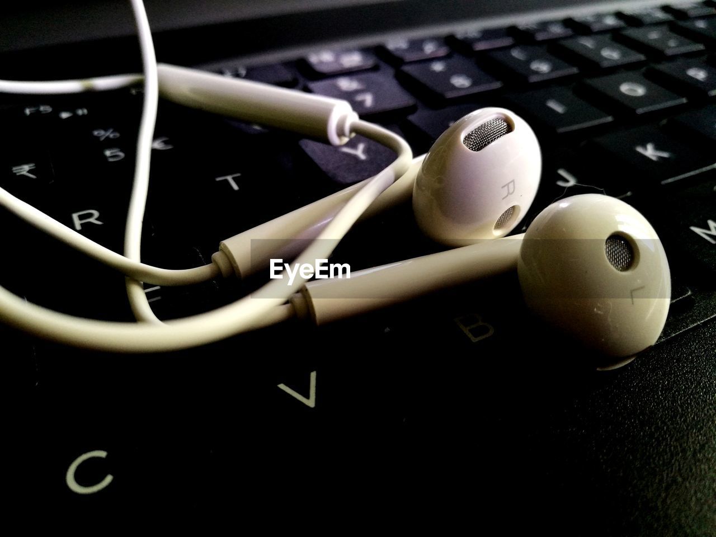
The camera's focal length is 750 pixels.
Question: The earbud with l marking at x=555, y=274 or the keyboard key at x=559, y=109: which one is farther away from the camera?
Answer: The keyboard key.

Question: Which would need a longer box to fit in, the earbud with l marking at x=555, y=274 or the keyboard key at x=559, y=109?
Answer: The earbud with l marking.

